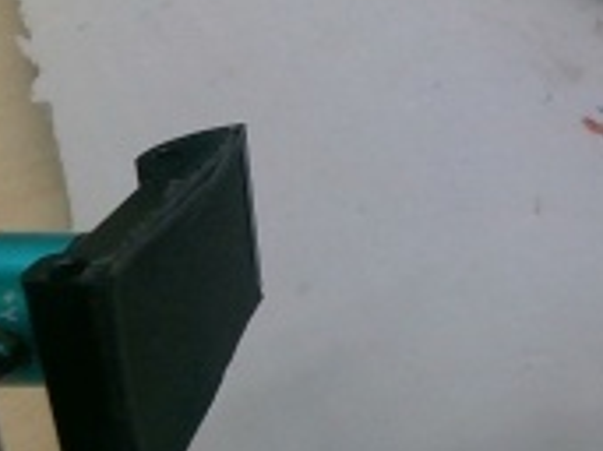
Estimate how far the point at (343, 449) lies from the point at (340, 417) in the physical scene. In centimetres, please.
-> 0.7 centimetres
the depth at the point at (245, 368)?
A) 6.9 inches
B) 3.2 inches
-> A)
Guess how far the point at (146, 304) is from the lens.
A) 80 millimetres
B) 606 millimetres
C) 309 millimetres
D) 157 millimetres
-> A)
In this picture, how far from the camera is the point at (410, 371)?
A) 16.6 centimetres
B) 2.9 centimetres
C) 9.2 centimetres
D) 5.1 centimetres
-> A)
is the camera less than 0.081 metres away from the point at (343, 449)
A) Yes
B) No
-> B)
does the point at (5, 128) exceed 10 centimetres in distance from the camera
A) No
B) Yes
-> B)
